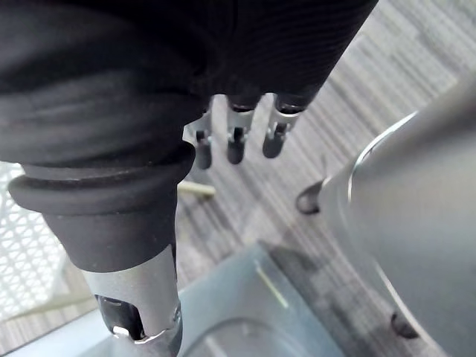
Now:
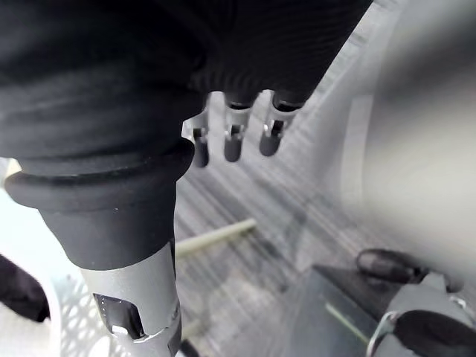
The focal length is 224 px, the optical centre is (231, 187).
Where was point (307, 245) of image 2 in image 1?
[257, 220]
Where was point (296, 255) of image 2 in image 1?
[244, 228]
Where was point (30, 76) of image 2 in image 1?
on the gripper
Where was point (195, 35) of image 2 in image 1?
on the gripper
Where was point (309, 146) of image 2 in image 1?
hidden
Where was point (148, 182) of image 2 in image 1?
on the gripper
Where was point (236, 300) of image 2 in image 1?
[178, 264]
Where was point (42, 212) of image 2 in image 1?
on the gripper
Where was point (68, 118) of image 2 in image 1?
on the gripper
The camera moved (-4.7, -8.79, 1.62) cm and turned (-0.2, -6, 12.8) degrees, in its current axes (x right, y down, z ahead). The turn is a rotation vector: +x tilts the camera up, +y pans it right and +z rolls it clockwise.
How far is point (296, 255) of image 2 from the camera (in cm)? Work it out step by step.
In image 1: (244, 228)
Lens distortion: small
Corrected for the turn = (244, 228) rotated by (0.2, 6, -12.8) degrees = (276, 221)
Disparity in y = 221 - 255 = -34 px
Pixels from centre = 221 - 187 = 34 px
Depth = (focal length × move down - pixels from centre × move ahead) / disparity = (224 × (-8.79) - 34 × 1.62) / (-34) = (-1968.96 - 55.08) / (-34) = -2024.04 / (-34) = 59.5 cm
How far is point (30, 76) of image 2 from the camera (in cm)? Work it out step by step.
In image 1: it moves with the camera, so can't triangulate
Depth by eye ≈ 3.7 cm
